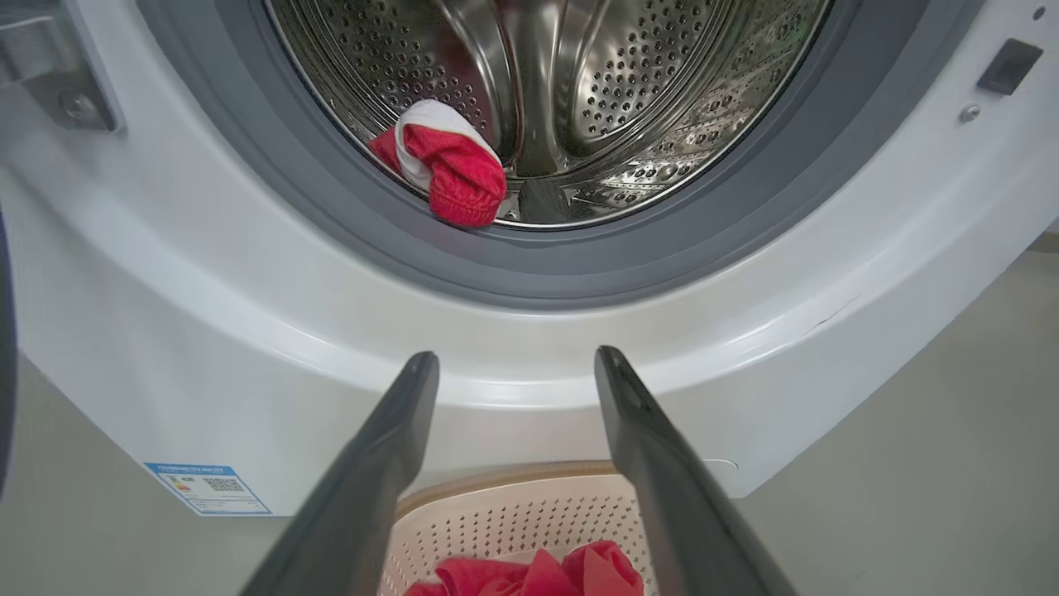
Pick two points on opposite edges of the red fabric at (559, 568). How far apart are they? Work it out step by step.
True size ≈ 18.0 cm
Edge pixels: (438, 568), (634, 568)
Apparent size = 634 − 438 = 196 px
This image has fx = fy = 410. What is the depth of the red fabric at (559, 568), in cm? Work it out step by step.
Depth = focal length × true size ÷ apparent size = 410 × 18.0 ÷ 196 = 37.7 cm
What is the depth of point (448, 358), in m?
0.270
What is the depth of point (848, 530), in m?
0.478
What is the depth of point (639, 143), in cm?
50.8
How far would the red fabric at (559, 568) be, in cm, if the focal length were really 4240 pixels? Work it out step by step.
Depth = focal length × true size ÷ apparent size = 4240 × 18.0 ÷ 196 = 389.4 cm
